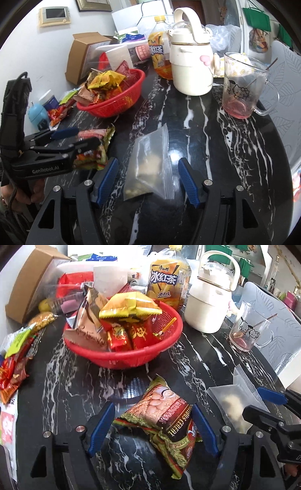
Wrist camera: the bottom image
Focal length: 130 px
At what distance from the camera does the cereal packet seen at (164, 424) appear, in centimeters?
Measured from the camera, the cereal packet seen at (164, 424) is 9.7 centimeters away.
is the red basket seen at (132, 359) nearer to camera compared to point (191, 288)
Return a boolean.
true
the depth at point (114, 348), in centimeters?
Point (114, 348) has a depth from the camera of 14.1 centimeters.
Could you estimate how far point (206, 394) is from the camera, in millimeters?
The camera is separated from point (206, 394) by 167 millimeters.
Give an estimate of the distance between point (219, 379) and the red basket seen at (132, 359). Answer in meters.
The distance of point (219, 379) from the red basket seen at (132, 359) is about 0.148 meters.
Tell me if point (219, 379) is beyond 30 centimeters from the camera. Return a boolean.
false
